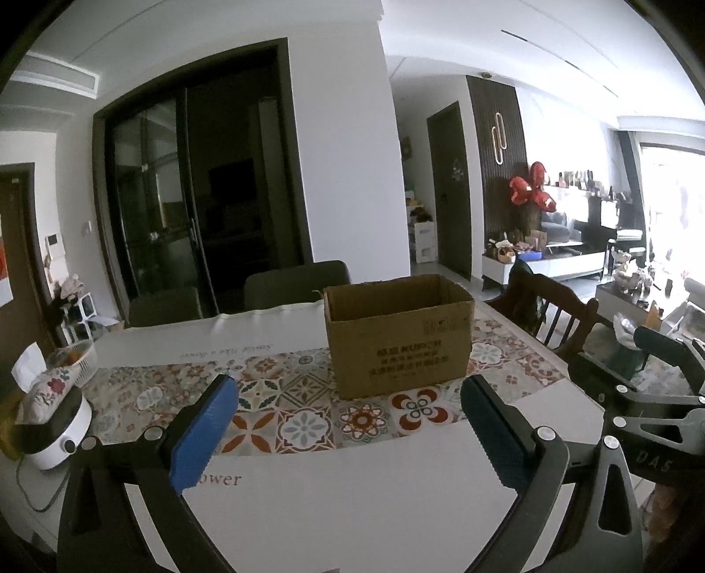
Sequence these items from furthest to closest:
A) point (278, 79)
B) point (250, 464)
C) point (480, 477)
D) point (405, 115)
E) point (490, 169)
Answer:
point (405, 115) → point (490, 169) → point (278, 79) → point (250, 464) → point (480, 477)

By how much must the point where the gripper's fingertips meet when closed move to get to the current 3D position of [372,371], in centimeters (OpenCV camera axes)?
(3.6, 7.7, 27.9)

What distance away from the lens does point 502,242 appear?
2221 mm

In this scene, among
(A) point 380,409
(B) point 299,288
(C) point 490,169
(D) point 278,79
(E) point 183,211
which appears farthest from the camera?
(C) point 490,169

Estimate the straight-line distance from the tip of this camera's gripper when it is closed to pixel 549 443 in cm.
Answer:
9.6

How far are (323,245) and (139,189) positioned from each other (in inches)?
55.17

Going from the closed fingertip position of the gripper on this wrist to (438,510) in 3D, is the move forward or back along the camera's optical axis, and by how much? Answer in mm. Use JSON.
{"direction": "forward", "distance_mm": 94}

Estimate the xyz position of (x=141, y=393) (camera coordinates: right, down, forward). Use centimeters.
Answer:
(-47.6, 21.5, 45.9)

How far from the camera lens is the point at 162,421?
0.39 metres

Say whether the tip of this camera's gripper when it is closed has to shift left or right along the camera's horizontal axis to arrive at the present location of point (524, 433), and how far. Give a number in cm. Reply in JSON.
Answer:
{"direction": "right", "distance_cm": 5.7}

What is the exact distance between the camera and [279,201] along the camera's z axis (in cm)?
156.4

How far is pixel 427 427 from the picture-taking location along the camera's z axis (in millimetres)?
352

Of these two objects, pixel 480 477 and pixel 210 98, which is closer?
pixel 480 477

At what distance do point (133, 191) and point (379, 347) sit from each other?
2003mm

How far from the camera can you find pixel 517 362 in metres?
0.44

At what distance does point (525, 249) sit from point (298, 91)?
7.706 ft

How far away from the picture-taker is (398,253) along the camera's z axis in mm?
1645

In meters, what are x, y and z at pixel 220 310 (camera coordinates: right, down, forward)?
(-0.903, 0.071, 1.752)

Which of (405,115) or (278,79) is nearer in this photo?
(278,79)

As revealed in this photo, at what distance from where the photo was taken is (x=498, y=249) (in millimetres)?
2212

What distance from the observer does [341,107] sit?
4.196 feet

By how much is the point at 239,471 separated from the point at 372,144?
159.9cm

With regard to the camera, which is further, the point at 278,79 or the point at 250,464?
the point at 278,79

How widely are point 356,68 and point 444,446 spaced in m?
1.80

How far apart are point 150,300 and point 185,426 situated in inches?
41.56

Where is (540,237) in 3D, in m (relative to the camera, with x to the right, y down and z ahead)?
(1.965, -0.638, 2.232)

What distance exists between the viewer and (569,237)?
248.5cm
